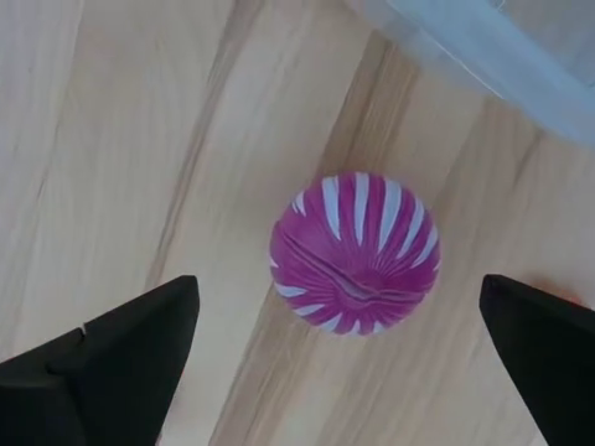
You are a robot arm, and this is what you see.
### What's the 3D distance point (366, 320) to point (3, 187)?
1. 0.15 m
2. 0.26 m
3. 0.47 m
1

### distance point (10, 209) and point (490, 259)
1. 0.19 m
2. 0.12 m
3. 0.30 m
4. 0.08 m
1

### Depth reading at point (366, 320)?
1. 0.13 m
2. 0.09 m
1

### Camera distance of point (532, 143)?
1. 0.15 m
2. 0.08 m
1

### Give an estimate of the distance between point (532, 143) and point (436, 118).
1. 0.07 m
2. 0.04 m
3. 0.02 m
2

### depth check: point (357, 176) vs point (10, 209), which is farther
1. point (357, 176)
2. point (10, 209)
2

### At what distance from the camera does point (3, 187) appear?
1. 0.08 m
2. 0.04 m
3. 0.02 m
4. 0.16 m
4

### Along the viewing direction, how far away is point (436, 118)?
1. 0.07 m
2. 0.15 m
2

